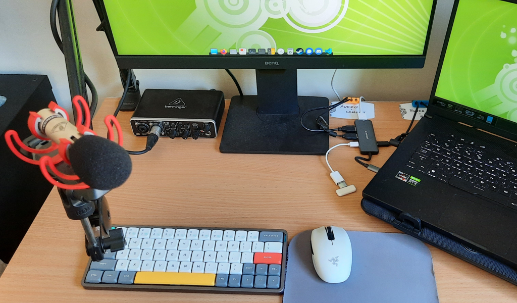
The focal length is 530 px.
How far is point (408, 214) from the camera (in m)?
0.852
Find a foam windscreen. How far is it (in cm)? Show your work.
Location: (100, 162)
Edge pixels: (70, 147), (128, 177)
Span in the image = sqrt((128 - 70)**2 + (177 - 147)**2) = 65 px
Actual span ~ 6.8 cm
Depth = focal length * actual span / span in the image = 530 * 6.8 / 65 = 55.4 cm
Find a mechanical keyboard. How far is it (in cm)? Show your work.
Location: (193, 261)
Edge pixels: (88, 264), (285, 258)
Span in the image = sqrt((285 - 88)**2 + (264 - 258)**2) = 197 px
Actual span ~ 31.1 cm
Depth = focal length * actual span / span in the image = 530 * 31.1 / 197 = 83.7 cm
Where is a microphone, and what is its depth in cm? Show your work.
Location: (76, 148)
Edge pixels: (8, 131), (130, 173)
Span in the image = sqrt((130 - 8)**2 + (173 - 131)**2) = 129 px
Actual span ~ 13.7 cm
Depth = focal length * actual span / span in the image = 530 * 13.7 / 129 = 56.3 cm
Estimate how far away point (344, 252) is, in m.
0.811
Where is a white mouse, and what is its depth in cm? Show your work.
Location: (331, 254)
Edge pixels: (326, 226), (337, 282)
Span in the image = sqrt((337 - 326)**2 + (282 - 226)**2) = 57 px
Actual span ~ 8.6 cm
Depth = focal length * actual span / span in the image = 530 * 8.6 / 57 = 80.0 cm
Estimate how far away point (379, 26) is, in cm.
94.2
